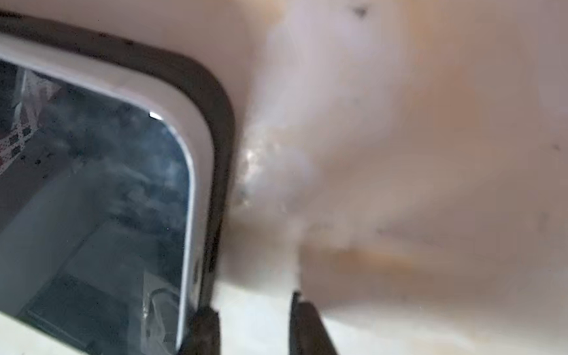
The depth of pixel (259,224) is 97 mm.
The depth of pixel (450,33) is 68 mm.
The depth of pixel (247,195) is 94 mm.
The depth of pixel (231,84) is 80 mm.
